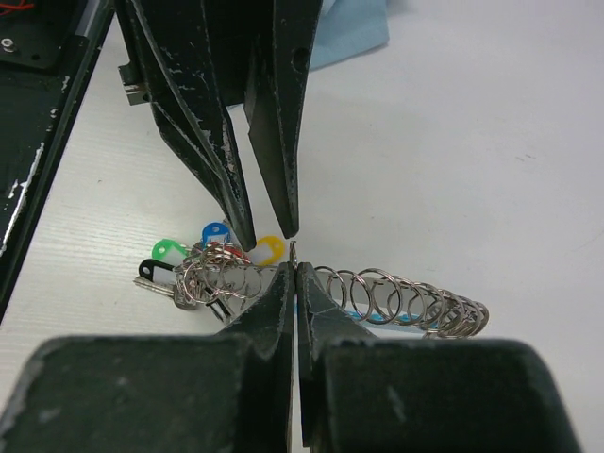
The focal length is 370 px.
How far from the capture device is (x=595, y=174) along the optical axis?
42.1cm

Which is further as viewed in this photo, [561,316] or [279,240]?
[561,316]

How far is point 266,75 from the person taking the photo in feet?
0.470

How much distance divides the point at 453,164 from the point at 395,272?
0.459ft

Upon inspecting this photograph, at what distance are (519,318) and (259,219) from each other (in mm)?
252

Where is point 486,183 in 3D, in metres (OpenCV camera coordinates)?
(0.191, -0.046, 0.380)

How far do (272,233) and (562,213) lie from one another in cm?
31.3

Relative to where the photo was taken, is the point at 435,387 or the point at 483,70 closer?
the point at 435,387

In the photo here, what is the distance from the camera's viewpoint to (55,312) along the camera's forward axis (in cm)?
25.5

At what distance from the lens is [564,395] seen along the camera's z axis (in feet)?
1.037

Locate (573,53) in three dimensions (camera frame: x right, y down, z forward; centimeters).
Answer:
(36.6, -23.5, 49.2)

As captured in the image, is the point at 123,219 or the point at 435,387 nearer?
the point at 435,387

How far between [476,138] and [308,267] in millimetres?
343

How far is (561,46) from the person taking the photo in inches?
19.38

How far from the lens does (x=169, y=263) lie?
0.283 meters

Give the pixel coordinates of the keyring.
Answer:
(396,298)

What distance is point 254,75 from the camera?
0.507 ft

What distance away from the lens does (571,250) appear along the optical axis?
1.228 ft
